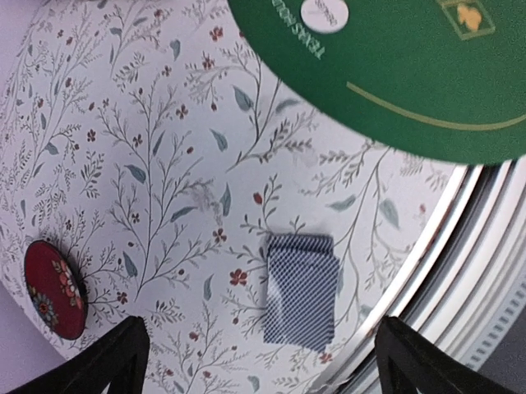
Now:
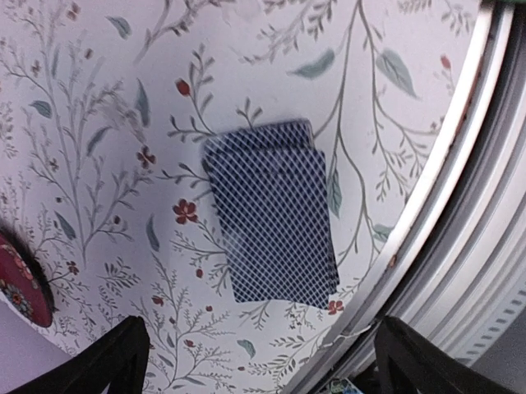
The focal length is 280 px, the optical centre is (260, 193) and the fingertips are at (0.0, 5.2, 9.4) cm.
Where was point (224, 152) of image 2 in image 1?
[279, 247]
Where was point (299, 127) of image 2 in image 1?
[327, 241]
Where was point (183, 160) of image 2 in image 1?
[247, 244]
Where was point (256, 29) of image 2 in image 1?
[312, 173]
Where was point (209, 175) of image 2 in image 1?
[267, 258]
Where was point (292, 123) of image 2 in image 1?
[322, 237]
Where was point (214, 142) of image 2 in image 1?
[273, 239]
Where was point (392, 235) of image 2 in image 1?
[371, 313]
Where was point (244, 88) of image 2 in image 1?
[297, 208]
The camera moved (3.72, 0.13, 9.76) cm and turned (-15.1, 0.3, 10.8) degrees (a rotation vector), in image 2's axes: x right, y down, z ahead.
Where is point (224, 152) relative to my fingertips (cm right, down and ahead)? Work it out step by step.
Match in image 1: (279, 247)
Lens distortion: small
Without the rotation = (279, 247) rotated by (15.1, -0.3, -10.8) degrees = (280, 169)
Disparity in x = 280 − 224 = 56 px
Pixels from centre = 280 − 260 = 20 px
Depth = (focal length × move right − pixels from centre × move ahead) ÷ disparity = (280 × 3.72 − 20 × 9.76) ÷ 56 = (1041.6 − 195.2) ÷ 56 = 846.4 ÷ 56 = 15.1 cm
Right of the camera = (x − centre x) × depth ÷ focal length = (224 − 260) × 15.1 ÷ 280 = -1.9 cm
Down from the camera = (y − centre y) × depth ÷ focal length = (152 − 193) × 15.1 ÷ 280 = -2.2 cm
Offset = (right, down, depth) − fingertips = (-1.9, -2.2, 15.1) − (0.0, 5.2, 9.4) = (-1.9, -7.4, 5.7) cm
Would the fingertips close on that exact spot? no
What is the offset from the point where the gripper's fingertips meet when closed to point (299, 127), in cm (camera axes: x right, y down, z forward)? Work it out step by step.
Match in image 1: (327, 241)
Lens distortion: too large to triangulate
Estimated depth ≈ 13.5 cm
Right of the camera = (x − centre x) × depth ÷ focal length = (299 − 260) × 13.5 ÷ 280 = 1.9 cm
Down from the camera = (y − centre y) × depth ÷ focal length = (127 − 193) × 13.5 ÷ 280 = -3.2 cm
Offset = (right, down, depth) − fingertips = (1.9, -3.2, 13.5) − (0.0, 5.2, 9.4) = (1.9, -8.4, 4.1) cm
Would the fingertips close on that exact spot? no
